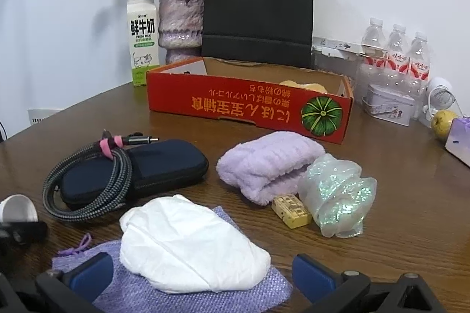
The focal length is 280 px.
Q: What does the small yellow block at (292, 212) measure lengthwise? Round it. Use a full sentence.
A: The maximum extent of the small yellow block at (292, 212) is roughly 3 centimeters.
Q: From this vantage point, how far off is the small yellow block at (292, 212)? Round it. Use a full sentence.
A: In camera coordinates, the small yellow block at (292, 212) has a depth of 21 centimeters.
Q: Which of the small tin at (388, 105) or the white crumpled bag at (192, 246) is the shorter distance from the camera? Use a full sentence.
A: Weighing the small tin at (388, 105) against the white crumpled bag at (192, 246) for camera distance, the nearer is the white crumpled bag.
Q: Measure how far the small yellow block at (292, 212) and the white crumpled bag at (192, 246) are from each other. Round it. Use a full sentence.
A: A straight line from the small yellow block at (292, 212) to the white crumpled bag at (192, 246) would be 9 centimeters long.
